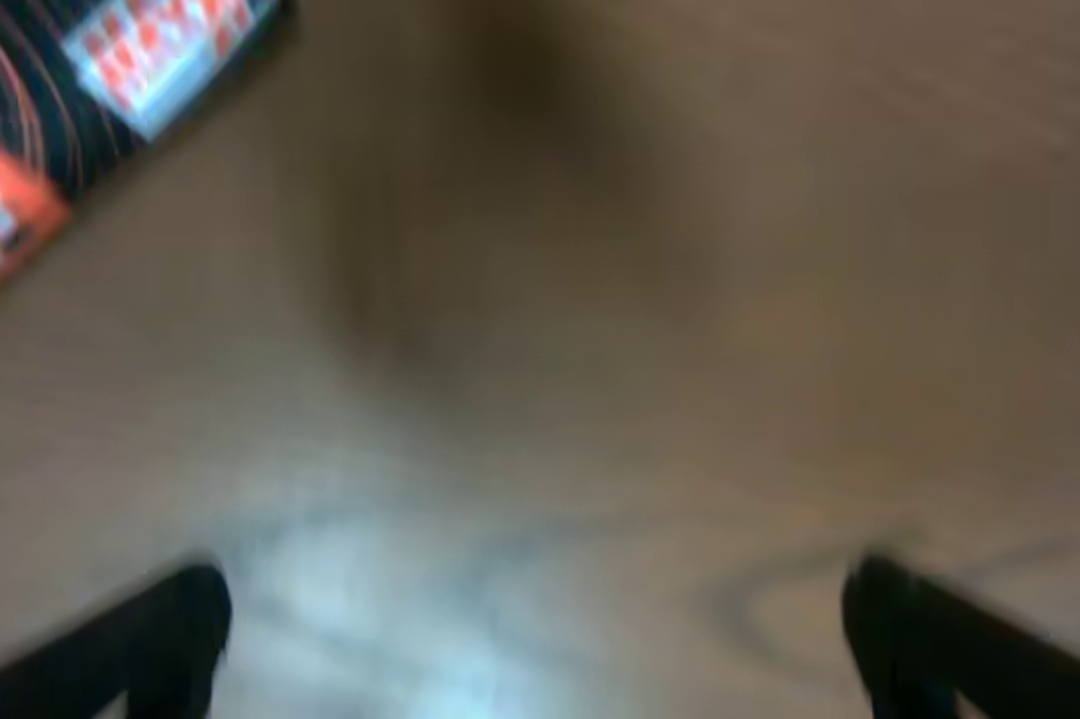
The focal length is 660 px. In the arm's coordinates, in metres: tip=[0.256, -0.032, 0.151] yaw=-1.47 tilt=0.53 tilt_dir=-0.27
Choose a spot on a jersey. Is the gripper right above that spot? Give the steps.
Jersey: pixel (11, 133)
Spot straight below the gripper: (447, 457)
Error right in the picture: about -0.133 m
Error up in the picture: about 0.101 m
Picture right, in the arm's axes = (cos(yaw), sin(yaw)) = (cos(-1.47), sin(-1.47)) = (0.101, -0.995)
Picture up, in the arm's axes = (-sin(yaw), cos(yaw)) = (0.995, 0.101)
Move = error right * picture right + error up * picture up = -0.133 * (0.101, -0.995) + 0.101 * (0.995, 0.101) = (0.087, 0.143) m
Goal = tip + move = (0.256, -0.032) + (0.087, 0.143) = (0.343, 0.111) m
Distance to move = sqrt(0.087^2 + 0.143^2) = 0.167 m
Lined up (within 0.02 m)? 0.167 >= 0.02, so no
